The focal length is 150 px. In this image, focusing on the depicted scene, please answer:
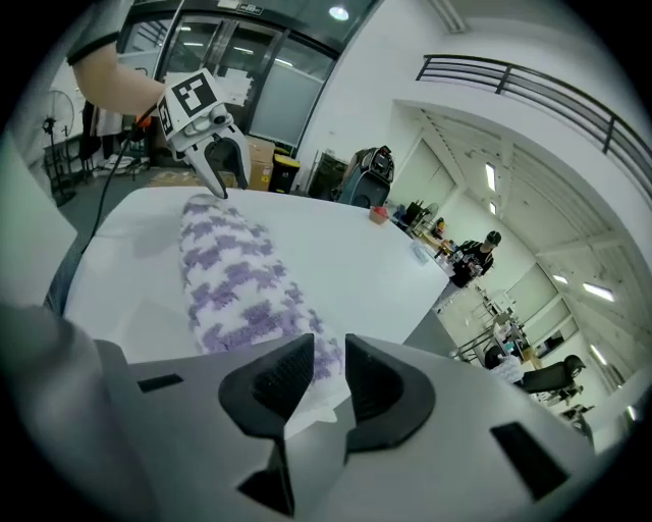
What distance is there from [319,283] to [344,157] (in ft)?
10.578

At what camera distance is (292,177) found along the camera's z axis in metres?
2.377

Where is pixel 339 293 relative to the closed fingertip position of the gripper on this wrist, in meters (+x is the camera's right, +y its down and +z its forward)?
(0.027, 0.011, 0.178)

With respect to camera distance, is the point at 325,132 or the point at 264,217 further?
the point at 325,132

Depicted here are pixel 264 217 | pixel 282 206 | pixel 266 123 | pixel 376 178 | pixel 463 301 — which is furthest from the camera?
pixel 463 301

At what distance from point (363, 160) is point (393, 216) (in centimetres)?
315.4

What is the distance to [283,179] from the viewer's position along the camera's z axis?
2341 millimetres

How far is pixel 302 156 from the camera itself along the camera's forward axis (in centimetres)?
248.4

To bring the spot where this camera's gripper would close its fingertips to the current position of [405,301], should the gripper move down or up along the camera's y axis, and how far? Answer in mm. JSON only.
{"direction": "down", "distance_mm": 55}

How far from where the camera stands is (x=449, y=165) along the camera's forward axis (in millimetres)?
3675

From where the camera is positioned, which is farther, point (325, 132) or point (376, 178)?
point (325, 132)

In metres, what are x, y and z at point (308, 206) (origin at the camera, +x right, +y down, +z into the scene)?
(-0.076, -0.188, 0.534)

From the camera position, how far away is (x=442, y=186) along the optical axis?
14.396 ft

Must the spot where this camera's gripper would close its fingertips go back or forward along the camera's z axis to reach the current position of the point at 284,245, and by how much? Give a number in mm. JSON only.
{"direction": "forward", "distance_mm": 210}

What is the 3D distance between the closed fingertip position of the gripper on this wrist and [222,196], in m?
0.242

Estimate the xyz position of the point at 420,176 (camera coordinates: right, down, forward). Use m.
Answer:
(2.667, -2.406, 3.821)

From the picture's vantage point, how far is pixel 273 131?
2199 millimetres

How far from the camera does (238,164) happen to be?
21.3cm

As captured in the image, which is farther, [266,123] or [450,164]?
[450,164]

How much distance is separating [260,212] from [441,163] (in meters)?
5.657

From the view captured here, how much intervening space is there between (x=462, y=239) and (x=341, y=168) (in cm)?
553.2

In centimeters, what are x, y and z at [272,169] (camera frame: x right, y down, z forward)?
(-83.7, -131.6, 201.4)

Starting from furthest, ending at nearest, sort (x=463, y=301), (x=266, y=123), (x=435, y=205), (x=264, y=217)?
1. (x=435, y=205)
2. (x=463, y=301)
3. (x=266, y=123)
4. (x=264, y=217)

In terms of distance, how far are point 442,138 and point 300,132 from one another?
349.2 centimetres

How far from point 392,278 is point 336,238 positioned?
197 mm

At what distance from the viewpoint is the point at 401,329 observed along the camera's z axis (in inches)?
11.20

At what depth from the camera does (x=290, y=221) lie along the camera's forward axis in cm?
40.0
